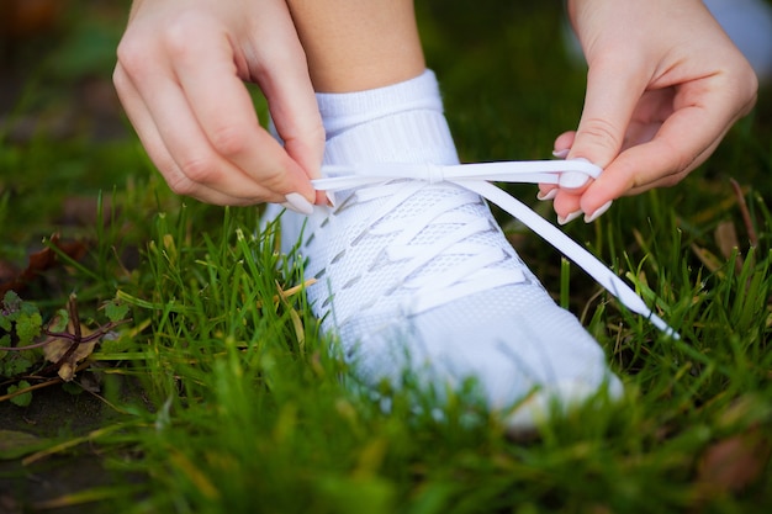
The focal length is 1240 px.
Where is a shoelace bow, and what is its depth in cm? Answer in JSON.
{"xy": [505, 202], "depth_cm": 70.1}
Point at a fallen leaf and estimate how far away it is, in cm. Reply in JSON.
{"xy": [63, 350], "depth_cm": 68.5}
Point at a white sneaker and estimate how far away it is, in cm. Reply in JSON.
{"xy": [442, 264], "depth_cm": 67.8}
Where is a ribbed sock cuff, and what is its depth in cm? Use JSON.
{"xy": [387, 125], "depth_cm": 71.4}
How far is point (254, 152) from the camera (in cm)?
63.3
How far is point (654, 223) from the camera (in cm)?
78.8
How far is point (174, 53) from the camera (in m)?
0.63
